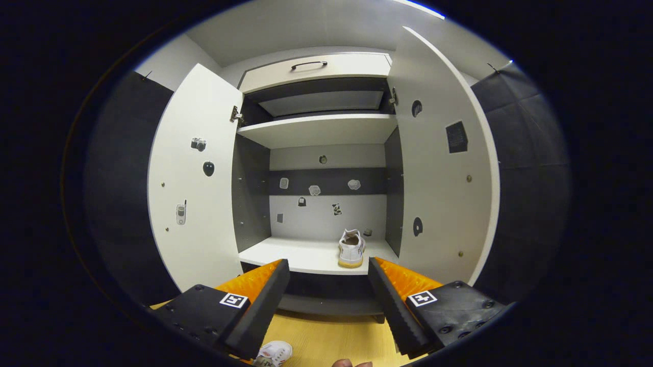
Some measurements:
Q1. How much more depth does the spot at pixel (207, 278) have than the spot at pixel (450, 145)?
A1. 10.1cm.

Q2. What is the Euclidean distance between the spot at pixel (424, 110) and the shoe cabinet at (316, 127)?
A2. 32.4cm.

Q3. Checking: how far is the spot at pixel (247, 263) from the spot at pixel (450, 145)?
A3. 60.7cm.

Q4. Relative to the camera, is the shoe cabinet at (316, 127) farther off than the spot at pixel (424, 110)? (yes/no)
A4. Yes.

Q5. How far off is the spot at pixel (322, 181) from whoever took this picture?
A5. 66.8cm.

